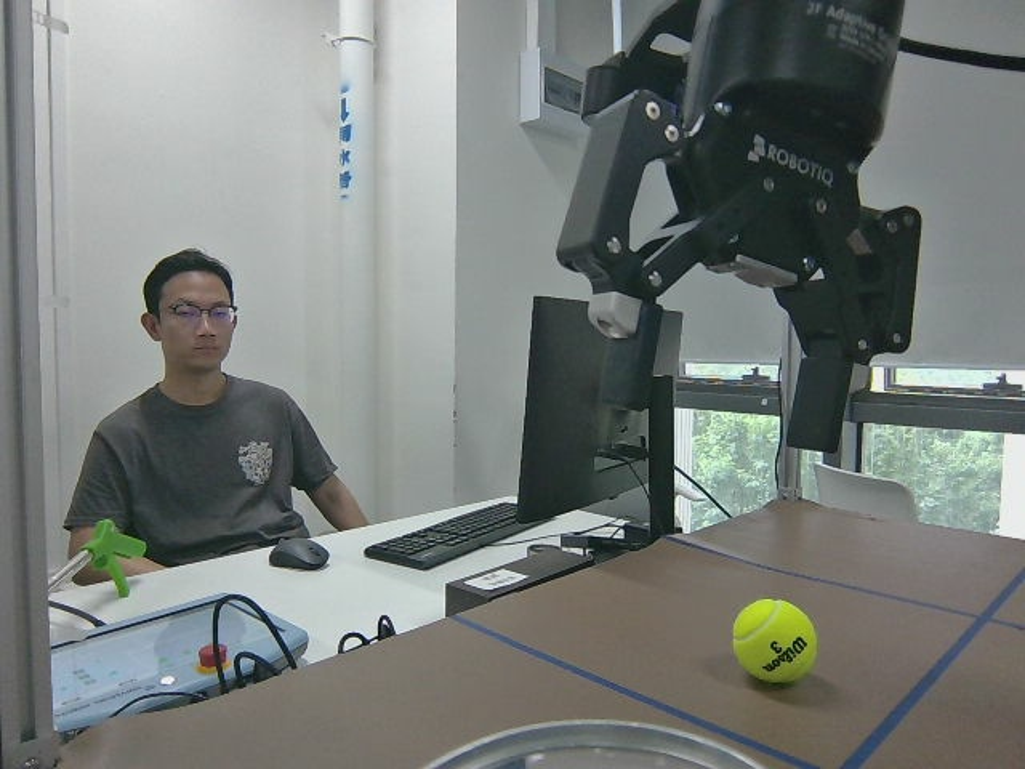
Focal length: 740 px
How wide is the ball at pixel (774, 633) where the fingers would close on it (cm)?
Answer:
6.6cm
whats closer to the camera the ball at pixel (774, 633) or the monitor at pixel (593, 449)
Answer:
The ball
